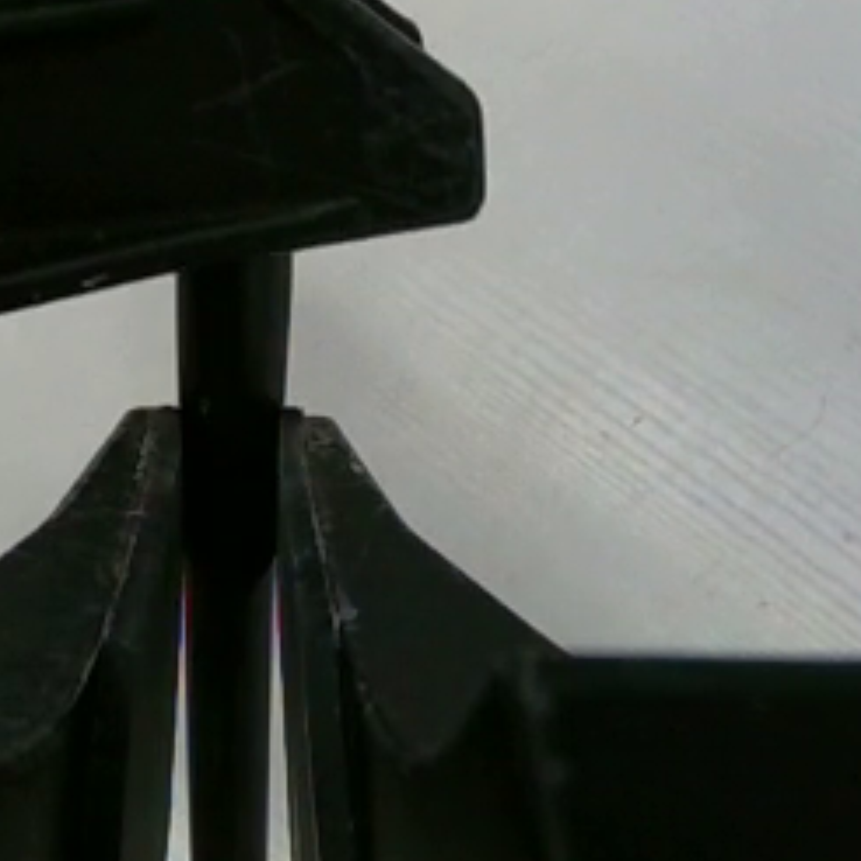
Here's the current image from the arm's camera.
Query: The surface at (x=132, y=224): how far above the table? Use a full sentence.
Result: Measured up from the table, the surface at (x=132, y=224) is at 0.234 m.
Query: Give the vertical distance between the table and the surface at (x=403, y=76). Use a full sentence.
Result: The surface at (x=403, y=76) is 0.230 m above the table.
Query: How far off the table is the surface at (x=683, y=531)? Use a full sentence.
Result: The surface at (x=683, y=531) is 0.000 m above the table.
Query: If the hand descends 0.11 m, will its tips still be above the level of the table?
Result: yep
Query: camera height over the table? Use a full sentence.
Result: The camera is 0.332 m above the table.
